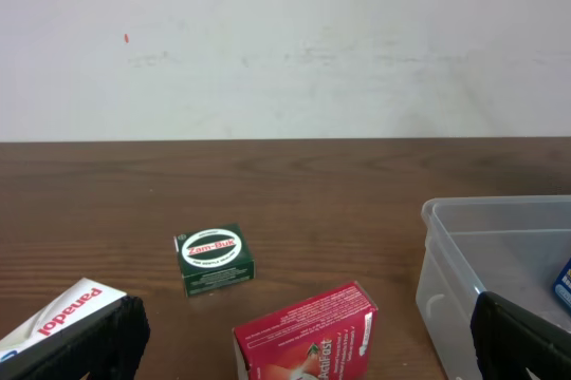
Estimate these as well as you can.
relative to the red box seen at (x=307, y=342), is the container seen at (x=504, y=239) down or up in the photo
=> Up.
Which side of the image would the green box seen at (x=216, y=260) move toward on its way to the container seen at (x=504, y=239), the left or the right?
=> Right.
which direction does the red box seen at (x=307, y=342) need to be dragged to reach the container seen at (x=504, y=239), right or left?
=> Right.
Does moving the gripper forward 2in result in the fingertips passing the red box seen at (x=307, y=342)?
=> No.
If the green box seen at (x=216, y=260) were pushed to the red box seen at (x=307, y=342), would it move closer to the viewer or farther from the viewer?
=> Closer.
